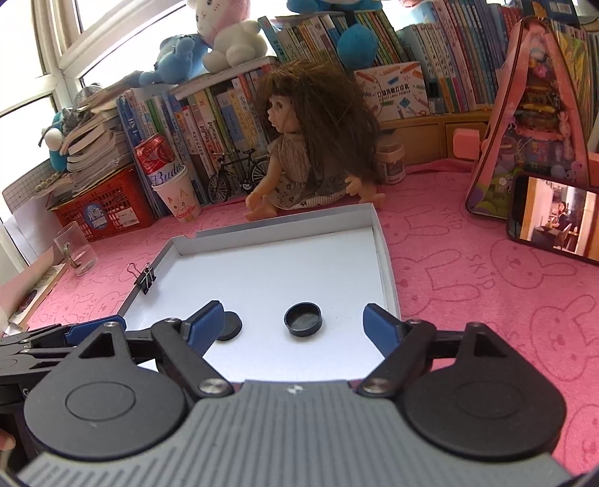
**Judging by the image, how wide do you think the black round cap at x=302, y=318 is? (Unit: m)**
0.034

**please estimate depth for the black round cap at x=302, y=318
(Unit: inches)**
9.8

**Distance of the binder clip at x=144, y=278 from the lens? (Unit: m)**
0.328

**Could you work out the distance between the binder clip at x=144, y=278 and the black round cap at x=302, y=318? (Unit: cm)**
22.1

